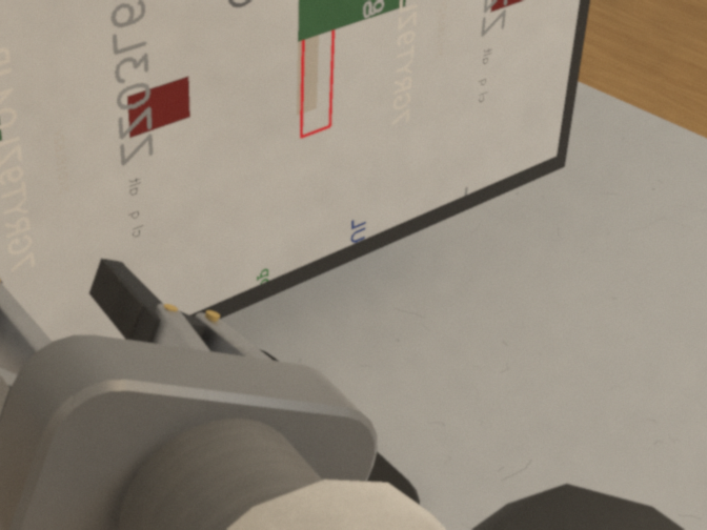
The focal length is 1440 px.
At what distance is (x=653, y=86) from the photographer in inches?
91.59

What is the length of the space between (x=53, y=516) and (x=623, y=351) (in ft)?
1.870

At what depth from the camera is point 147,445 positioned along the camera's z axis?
0.337 metres

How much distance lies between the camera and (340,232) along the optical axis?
0.703m

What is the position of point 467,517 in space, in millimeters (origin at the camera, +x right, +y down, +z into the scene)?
(59, 131, 744)

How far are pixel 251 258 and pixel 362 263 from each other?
0.247m

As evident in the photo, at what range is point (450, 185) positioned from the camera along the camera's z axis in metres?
0.739

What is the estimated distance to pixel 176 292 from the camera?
652 mm

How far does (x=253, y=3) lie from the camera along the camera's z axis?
1.946 ft

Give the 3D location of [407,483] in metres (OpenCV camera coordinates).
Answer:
(0.028, 0.114, 0.748)

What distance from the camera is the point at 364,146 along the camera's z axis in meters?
0.682

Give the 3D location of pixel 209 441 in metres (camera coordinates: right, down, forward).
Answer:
(-0.033, 0.041, 0.333)

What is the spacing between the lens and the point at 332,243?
70.4cm

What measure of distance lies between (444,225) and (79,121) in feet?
1.371

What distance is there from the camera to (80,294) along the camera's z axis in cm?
61.6

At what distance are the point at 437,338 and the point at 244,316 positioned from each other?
4.58 inches

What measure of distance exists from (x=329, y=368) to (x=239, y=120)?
0.246 meters
